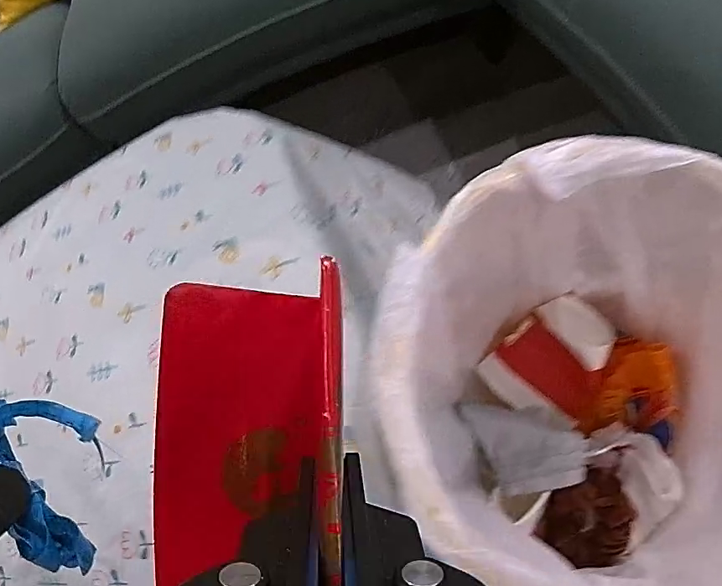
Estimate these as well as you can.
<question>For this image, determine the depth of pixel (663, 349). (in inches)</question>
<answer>Somewhere near 13 inches.</answer>
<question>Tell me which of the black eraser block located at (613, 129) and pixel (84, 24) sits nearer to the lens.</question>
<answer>I can't find the black eraser block in this picture.</answer>
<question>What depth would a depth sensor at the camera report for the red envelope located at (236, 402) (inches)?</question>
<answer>The red envelope located at (236, 402) sits about 4 inches away.</answer>
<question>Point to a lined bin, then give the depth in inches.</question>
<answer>(705, 201), 10 inches</answer>
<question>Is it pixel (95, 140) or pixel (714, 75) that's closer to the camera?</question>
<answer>The closer one is pixel (714, 75).</answer>
